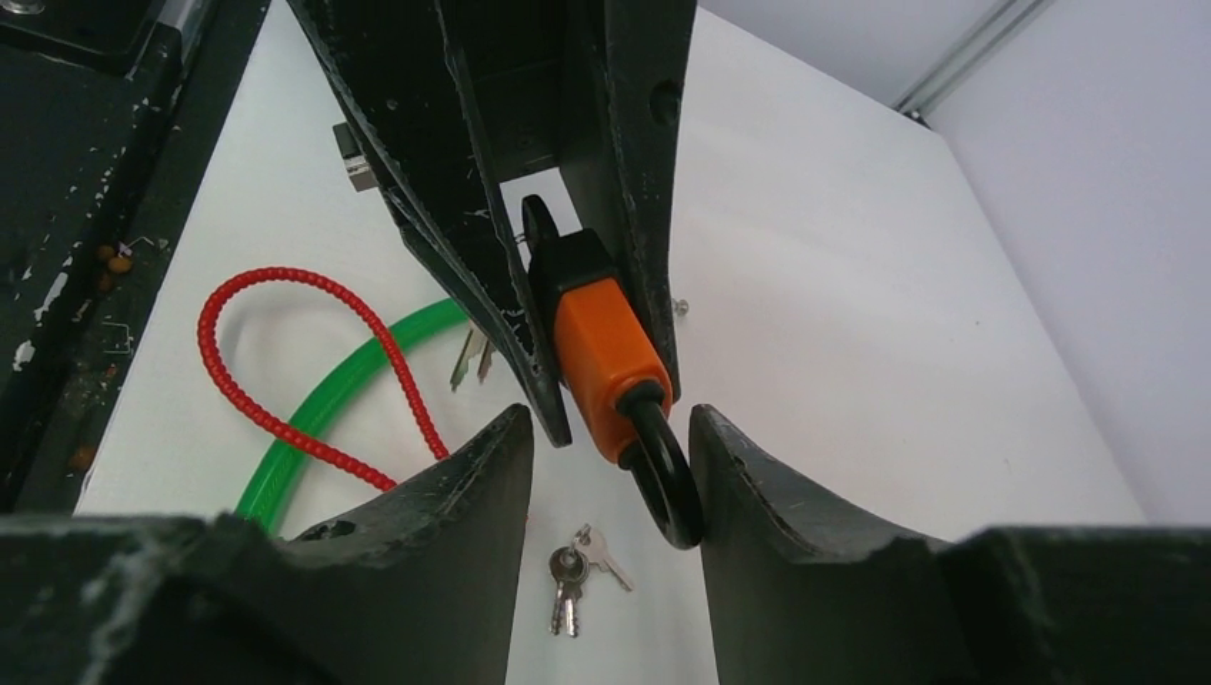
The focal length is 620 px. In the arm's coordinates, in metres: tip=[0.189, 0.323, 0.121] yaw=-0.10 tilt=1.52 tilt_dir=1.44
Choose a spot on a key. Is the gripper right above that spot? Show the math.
Key: pixel (590, 541)
Spot straight below the gripper: (607, 417)
Offset right in the image ≈ 0.050 m (measured parallel to the ground, though from here the point appears left of the landing spot)
Offset up in the image ≈ 0.009 m (measured parallel to the ground, though from here the point appears below the landing spot)
Image right, in the arm's axes = (cos(yaw), sin(yaw)) = (cos(-0.10), sin(-0.10)) = (0.995, -0.100)
Image up, in the arm's axes = (-sin(yaw), cos(yaw)) = (0.100, 0.995)
Move = offset right × image right + offset up × image up = 0.050 × (0.995, -0.100) + 0.009 × (0.100, 0.995) = (0.051, 0.004) m
Goal = tip + move = (0.189, 0.323) + (0.051, 0.004) = (0.240, 0.327) m
Distance to move = √(0.051² + 0.004²) = 0.051 m
Lined up (within 0.02 m)? 0.051 ≥ 0.02, so no
